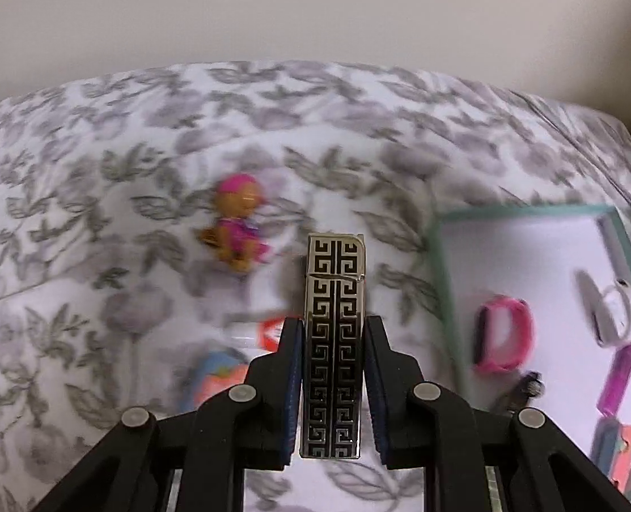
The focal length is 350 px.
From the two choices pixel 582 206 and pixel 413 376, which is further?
pixel 582 206

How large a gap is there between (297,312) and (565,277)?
0.806ft

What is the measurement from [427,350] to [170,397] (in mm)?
194

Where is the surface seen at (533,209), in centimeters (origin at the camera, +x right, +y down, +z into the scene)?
(19.5, -3.9, 26.6)

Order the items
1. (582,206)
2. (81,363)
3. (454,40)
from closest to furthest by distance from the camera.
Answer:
1. (81,363)
2. (582,206)
3. (454,40)

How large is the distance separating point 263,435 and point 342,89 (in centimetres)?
36.9

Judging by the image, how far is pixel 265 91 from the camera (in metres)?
0.359

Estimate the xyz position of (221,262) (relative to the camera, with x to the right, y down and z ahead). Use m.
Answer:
(-0.075, 0.006, 0.274)

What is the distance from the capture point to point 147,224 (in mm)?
286

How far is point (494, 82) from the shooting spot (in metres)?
0.384

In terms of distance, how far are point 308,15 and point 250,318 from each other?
1.109ft

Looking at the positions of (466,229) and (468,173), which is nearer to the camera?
(466,229)

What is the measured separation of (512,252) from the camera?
27.5 centimetres

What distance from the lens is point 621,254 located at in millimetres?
261

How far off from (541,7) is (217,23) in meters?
0.406

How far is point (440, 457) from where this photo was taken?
2.18 inches

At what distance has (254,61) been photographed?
0.384 meters

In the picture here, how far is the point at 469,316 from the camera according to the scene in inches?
9.93

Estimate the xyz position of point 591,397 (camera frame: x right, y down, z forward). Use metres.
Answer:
(0.239, 0.129, 0.216)

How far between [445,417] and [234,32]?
444 mm

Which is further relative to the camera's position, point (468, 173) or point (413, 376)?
point (468, 173)

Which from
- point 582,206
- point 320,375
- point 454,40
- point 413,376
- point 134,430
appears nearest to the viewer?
point 134,430

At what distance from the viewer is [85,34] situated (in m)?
0.339
